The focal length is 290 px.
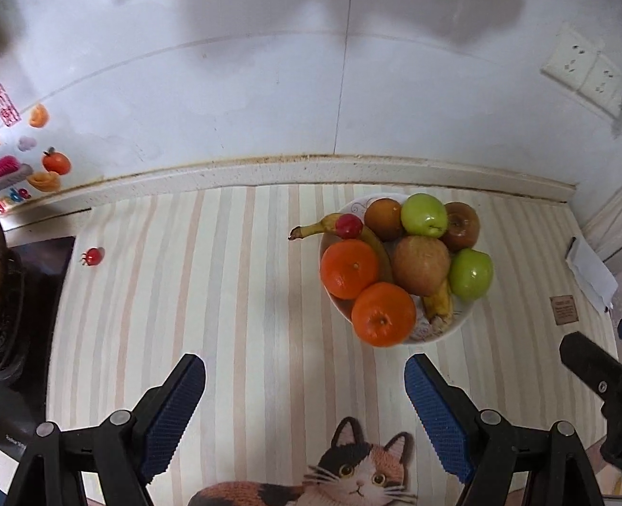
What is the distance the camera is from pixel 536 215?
17.13 inches

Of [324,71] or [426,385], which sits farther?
[324,71]

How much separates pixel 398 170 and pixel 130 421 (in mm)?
436

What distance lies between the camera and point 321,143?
38.8cm

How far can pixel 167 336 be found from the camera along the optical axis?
315 mm

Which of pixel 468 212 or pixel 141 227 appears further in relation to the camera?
pixel 141 227

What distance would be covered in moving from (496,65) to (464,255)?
24.8cm

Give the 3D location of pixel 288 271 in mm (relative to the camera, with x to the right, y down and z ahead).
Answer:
(-28, 23, 362)

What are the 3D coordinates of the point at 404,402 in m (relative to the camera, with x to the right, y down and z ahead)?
(0.107, 0.166, 0.288)

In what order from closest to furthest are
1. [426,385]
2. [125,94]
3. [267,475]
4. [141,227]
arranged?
[426,385], [267,475], [125,94], [141,227]

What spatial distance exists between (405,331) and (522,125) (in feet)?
1.20

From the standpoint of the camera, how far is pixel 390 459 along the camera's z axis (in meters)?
0.26

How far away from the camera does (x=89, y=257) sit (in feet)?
1.14

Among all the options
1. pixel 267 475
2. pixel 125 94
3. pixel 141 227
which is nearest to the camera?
pixel 267 475

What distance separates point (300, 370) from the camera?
0.999 ft

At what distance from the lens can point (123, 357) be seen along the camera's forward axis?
0.976ft

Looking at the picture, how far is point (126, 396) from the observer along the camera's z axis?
10.80 inches

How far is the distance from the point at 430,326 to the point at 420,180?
0.778 ft

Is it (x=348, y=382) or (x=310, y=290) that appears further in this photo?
(x=310, y=290)

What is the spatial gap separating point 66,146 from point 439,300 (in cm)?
55.5

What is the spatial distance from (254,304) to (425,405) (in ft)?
0.89

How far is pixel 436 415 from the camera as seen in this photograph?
3.29 inches

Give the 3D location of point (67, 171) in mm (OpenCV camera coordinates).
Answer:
(-399, -147, 348)
